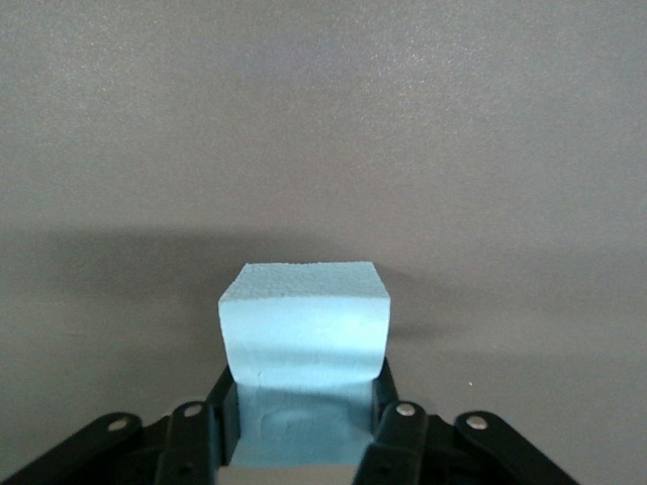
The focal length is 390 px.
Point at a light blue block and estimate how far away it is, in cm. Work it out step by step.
Location: (304, 327)
Endpoints: (229, 365), (382, 363)
Size in pixels = √((382 - 229)² + (365 - 363)²) = 153 px
Actual size ≈ 5.3 cm
Depth = focal length × actual size / size in pixels = 390 × 5.3 / 153 = 13.5 cm
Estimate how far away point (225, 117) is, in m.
0.17
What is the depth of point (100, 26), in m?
0.17
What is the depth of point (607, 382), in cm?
20.6
